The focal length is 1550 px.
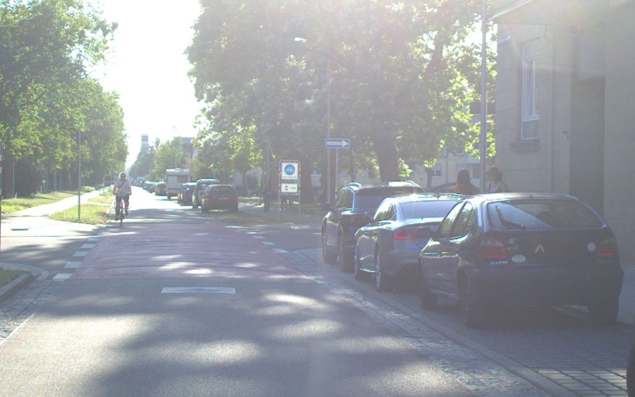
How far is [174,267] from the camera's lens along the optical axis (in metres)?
27.0

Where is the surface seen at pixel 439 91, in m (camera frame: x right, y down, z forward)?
(4.60, -3.99, 58.55)

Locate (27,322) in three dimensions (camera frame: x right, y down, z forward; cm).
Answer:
(-306, 130, 1633)

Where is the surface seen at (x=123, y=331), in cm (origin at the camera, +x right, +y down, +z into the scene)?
(-190, 130, 1522)

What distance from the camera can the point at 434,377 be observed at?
12317 mm

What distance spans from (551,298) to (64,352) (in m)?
5.25

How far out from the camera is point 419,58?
213 ft

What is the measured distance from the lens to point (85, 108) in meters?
73.4

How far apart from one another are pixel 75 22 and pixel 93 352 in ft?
154

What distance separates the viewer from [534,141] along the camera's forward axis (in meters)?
33.5

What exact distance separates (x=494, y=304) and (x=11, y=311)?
222 inches

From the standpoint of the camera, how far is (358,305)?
1949 cm

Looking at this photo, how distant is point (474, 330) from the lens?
1638 cm

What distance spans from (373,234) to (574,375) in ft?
38.1

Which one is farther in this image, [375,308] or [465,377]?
[375,308]

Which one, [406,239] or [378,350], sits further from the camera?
[406,239]

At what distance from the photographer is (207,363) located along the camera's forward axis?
496 inches

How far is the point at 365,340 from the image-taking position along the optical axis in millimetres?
14969

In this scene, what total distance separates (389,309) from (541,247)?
360 cm

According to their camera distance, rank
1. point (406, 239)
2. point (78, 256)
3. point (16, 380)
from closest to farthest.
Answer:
point (16, 380)
point (406, 239)
point (78, 256)

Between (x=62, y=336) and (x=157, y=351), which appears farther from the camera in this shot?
(x=62, y=336)

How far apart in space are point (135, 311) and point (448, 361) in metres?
5.11

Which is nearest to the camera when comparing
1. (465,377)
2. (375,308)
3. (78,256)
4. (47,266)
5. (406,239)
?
(465,377)
